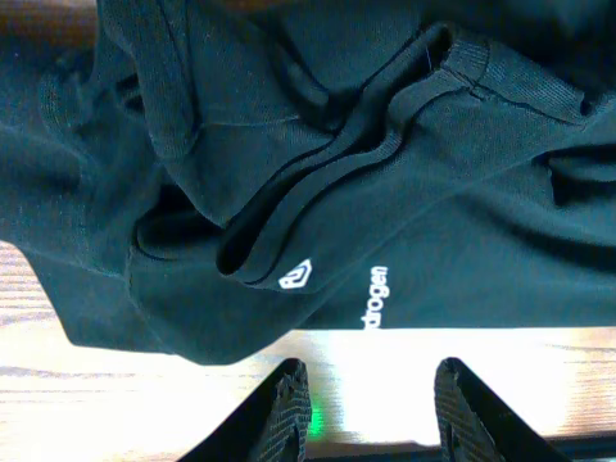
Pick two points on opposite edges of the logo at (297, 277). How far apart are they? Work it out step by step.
True size: about 1.6 cm
Edges: (284, 288), (310, 268)
Apparent size = sqrt((310 - 284)^2 + (288 - 268)^2) = 33 px
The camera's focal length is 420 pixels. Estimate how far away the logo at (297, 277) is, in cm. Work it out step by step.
Depth = focal length * true size / apparent size = 420 * 1.6 / 33 = 20.4 cm
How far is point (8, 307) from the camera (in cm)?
25.2
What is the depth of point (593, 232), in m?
0.24
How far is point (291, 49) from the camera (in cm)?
15.2
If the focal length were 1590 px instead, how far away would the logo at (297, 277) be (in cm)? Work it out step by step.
Depth = focal length * true size / apparent size = 1590 * 1.6 / 33 = 77.1 cm
